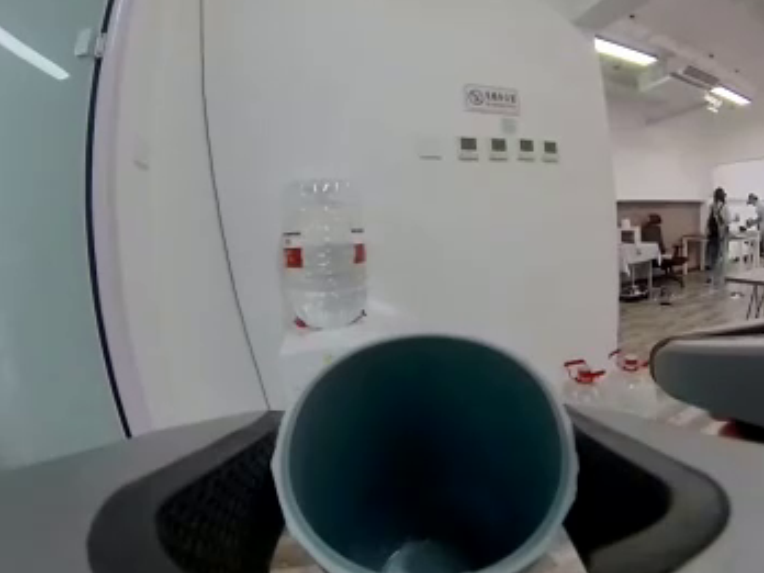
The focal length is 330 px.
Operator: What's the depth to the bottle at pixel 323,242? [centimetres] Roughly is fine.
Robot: 91
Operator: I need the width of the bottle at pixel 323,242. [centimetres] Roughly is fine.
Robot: 24
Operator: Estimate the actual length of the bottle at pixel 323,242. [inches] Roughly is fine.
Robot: 17
